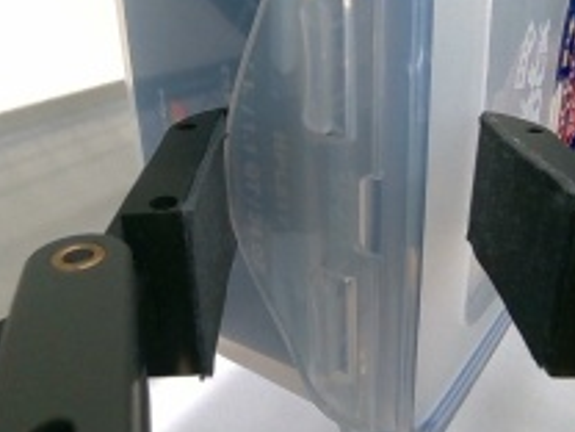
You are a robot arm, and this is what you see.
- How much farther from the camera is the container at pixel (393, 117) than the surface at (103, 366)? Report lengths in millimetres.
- 37 mm
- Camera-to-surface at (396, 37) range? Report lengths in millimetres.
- 92 mm
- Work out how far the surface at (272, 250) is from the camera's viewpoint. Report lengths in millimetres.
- 125 mm
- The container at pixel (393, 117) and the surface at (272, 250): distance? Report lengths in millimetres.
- 42 mm
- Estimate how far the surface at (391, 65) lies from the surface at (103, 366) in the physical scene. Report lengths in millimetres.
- 62 mm
